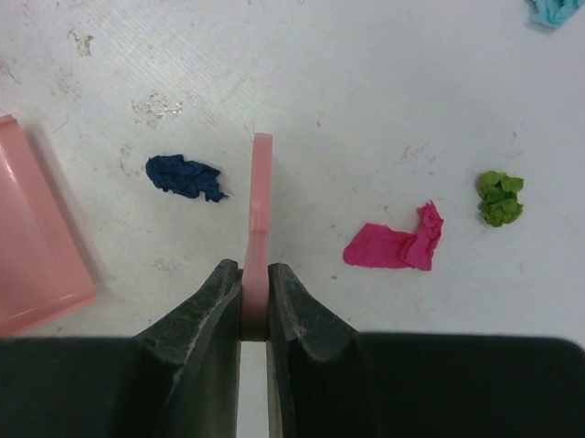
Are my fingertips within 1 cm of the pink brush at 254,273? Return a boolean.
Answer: False
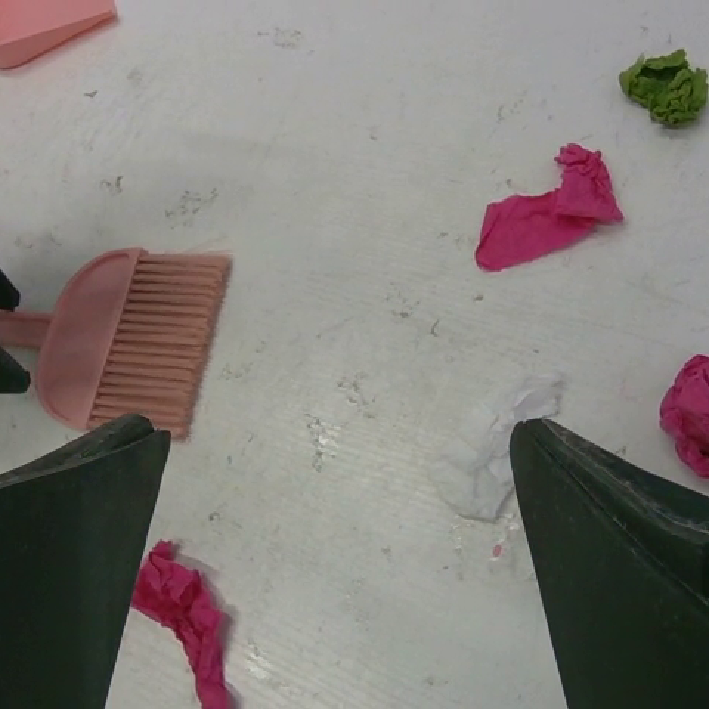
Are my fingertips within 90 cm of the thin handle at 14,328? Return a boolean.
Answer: True
